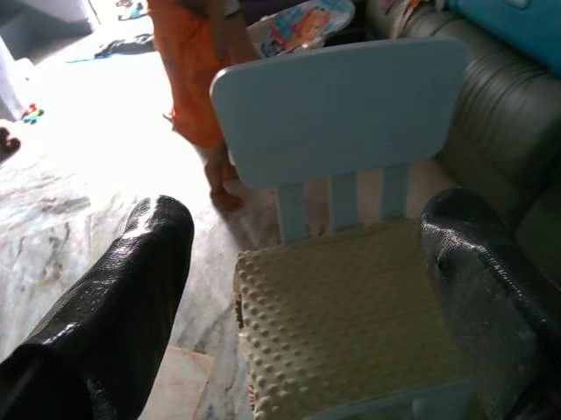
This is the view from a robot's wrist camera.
**If I'm looking through this camera, how far away is the spot at pixel (323, 88)? No need to be exact.**
~51 centimeters

**How far is it from the spot at pixel (338, 402) over to the pillow at pixel (341, 323)? No need to be exact.**
~11 centimeters

**Could you check if the pillow at pixel (341, 323) is closer to the camera than 100 centimeters?**
yep

